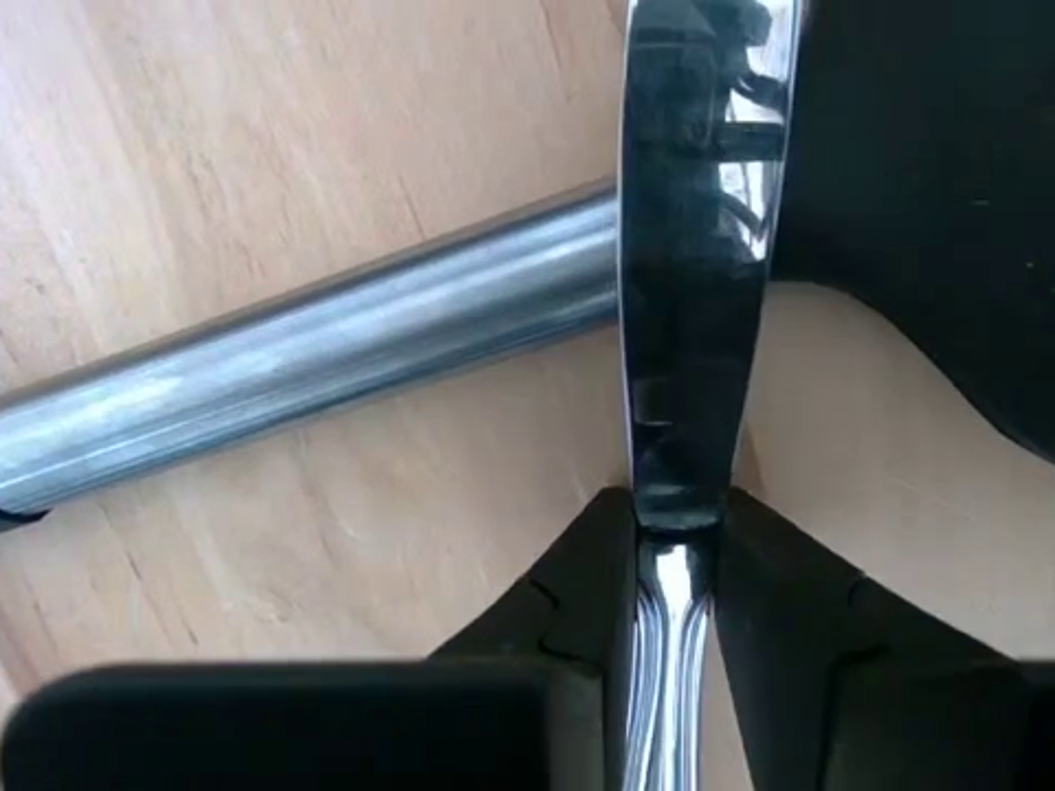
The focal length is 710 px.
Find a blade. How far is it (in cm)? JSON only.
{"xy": [713, 47], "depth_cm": 7.0}
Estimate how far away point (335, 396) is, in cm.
9.5
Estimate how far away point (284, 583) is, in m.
0.12
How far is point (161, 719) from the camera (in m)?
0.04
